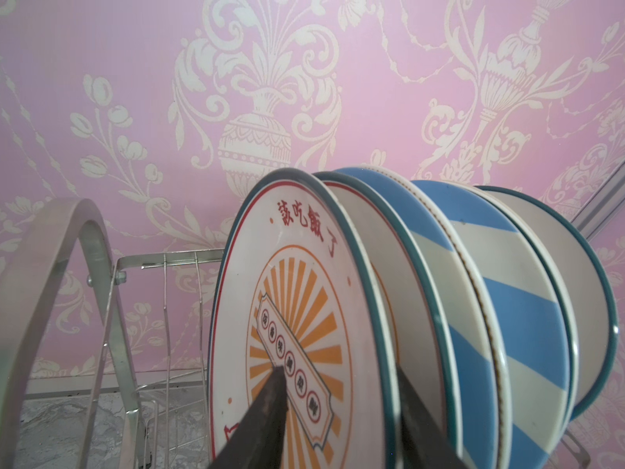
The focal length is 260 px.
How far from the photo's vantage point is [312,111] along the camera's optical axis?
294 mm

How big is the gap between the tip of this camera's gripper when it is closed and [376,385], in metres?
0.024

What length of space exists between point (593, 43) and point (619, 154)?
8.68 inches

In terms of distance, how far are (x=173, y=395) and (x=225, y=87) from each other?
451 mm

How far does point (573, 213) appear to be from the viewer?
17.99 inches

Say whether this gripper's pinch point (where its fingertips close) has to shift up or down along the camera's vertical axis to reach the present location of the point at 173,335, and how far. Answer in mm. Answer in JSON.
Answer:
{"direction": "down", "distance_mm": 106}

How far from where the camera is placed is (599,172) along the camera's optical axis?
16.13 inches

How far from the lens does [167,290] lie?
40.3cm

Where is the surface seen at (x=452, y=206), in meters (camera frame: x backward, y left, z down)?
(-0.170, -0.095, -0.018)

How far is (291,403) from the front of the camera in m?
0.140

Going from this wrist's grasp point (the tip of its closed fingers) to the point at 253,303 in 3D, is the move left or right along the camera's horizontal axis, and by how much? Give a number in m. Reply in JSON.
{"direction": "left", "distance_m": 0.047}

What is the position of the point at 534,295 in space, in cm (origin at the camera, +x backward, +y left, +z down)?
(-12.6, -11.4, 2.9)

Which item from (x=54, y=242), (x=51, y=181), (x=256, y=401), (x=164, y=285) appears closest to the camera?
(x=256, y=401)

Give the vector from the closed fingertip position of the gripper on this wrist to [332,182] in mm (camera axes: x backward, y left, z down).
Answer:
(-50, -5, -75)

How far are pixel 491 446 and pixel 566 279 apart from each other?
165 millimetres

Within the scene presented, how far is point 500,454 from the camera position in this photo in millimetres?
86

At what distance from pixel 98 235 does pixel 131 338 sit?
0.342 meters

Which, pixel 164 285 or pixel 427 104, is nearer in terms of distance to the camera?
pixel 427 104

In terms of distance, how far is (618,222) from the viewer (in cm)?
42.5

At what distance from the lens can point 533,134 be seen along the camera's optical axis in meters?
0.351

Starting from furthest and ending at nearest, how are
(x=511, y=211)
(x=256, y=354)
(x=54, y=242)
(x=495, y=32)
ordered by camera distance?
(x=495, y=32)
(x=256, y=354)
(x=511, y=211)
(x=54, y=242)

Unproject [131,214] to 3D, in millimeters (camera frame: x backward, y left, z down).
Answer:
(-331, 212, -23)

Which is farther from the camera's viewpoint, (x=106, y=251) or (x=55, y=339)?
(x=55, y=339)

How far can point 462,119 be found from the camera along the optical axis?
323 millimetres

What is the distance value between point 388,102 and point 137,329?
0.476m

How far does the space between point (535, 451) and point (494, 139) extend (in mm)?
351

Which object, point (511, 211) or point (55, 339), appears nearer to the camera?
point (511, 211)
